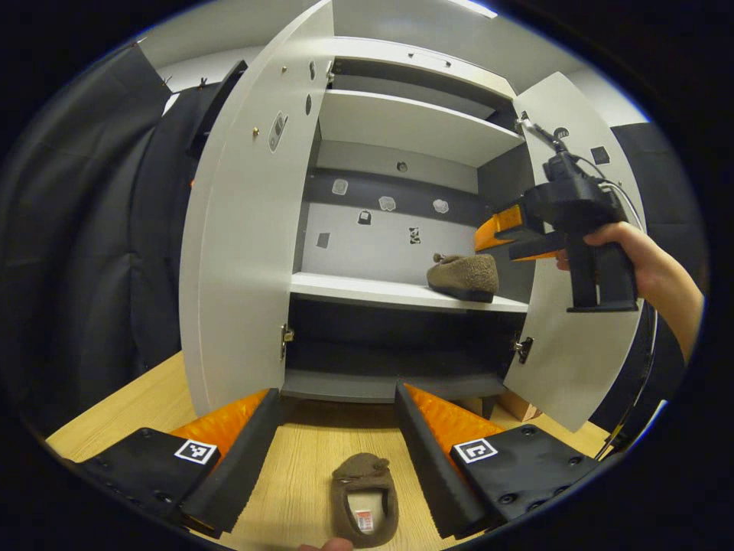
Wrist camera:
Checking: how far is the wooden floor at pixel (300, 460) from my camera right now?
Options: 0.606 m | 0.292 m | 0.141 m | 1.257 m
0.292 m
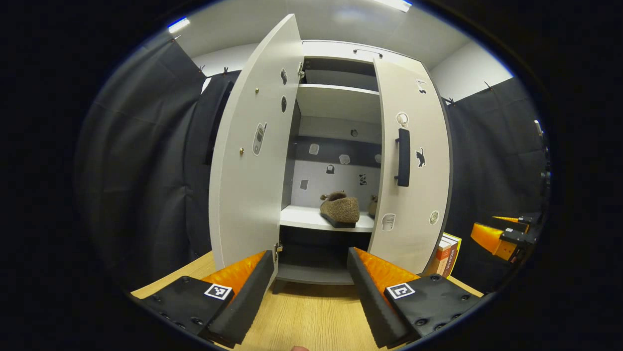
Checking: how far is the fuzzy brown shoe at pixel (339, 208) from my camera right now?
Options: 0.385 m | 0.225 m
0.385 m
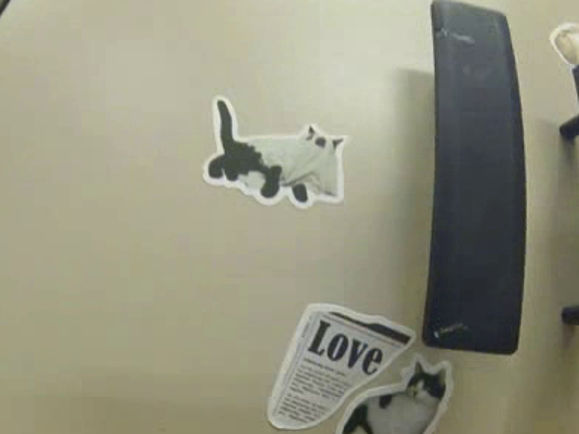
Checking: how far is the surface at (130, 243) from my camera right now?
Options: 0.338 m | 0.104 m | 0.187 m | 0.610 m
0.187 m
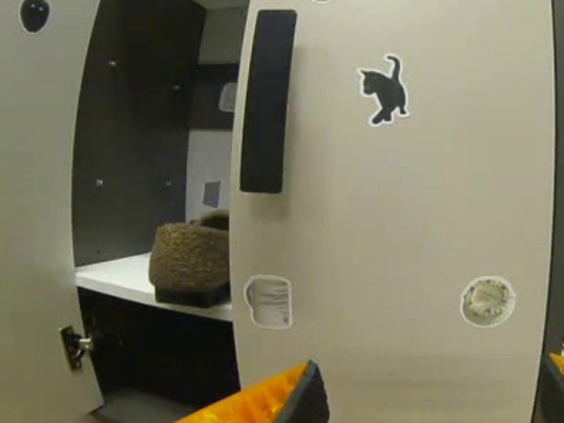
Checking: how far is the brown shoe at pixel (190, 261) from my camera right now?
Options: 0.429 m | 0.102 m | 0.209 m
0.429 m
